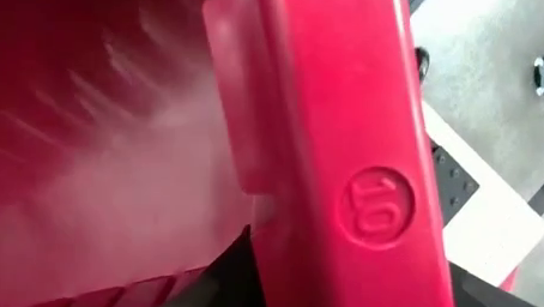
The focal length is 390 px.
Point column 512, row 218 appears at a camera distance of 37.4 centimetres.
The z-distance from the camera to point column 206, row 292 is 6.6 centimetres.
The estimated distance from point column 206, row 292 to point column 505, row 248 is 40.8 centimetres.
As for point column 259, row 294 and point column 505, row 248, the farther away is point column 505, row 248.
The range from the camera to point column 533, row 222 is 37.6 centimetres.
